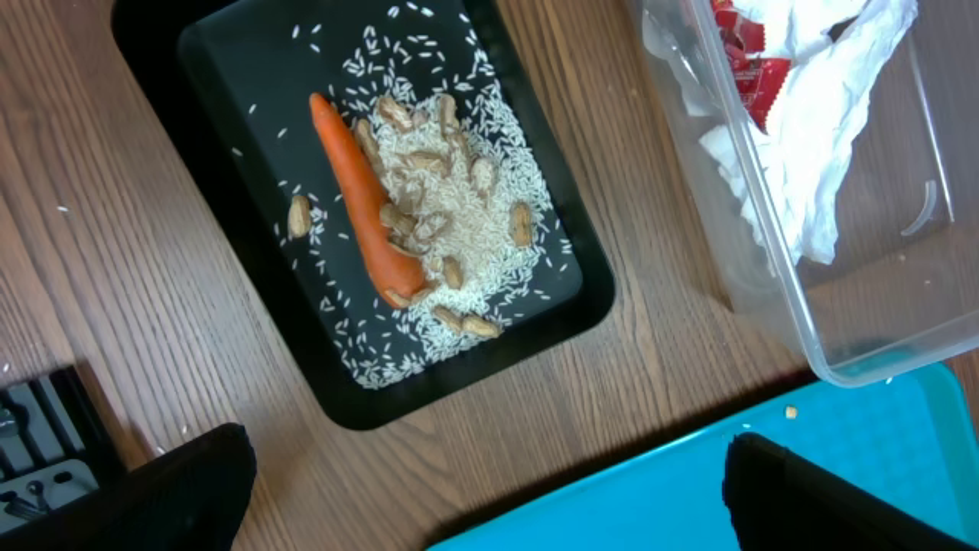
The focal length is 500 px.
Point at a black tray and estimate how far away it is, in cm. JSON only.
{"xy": [150, 23], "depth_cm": 28.6}
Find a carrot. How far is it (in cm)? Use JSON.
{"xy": [395, 273], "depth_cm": 30.3}
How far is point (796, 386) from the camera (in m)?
0.346
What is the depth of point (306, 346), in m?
0.321
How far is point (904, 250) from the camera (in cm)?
33.3
